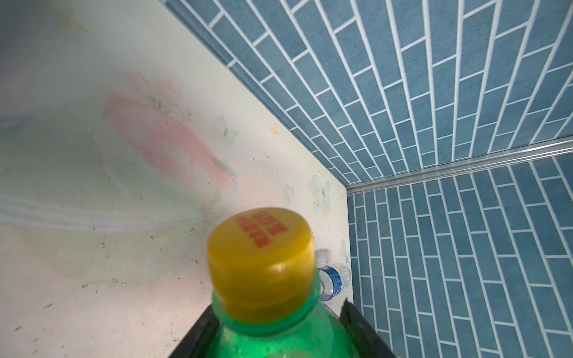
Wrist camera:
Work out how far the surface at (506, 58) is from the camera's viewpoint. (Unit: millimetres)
Around 351 millimetres.

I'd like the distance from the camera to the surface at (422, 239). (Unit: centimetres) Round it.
Around 67 centimetres.

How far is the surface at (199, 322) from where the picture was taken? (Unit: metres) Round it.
Around 0.07 metres.

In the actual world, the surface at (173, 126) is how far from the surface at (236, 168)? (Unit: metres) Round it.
Around 0.11 metres.

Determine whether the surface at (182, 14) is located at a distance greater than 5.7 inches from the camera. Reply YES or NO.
YES.

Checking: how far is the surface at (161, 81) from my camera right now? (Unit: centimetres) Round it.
Around 27 centimetres.

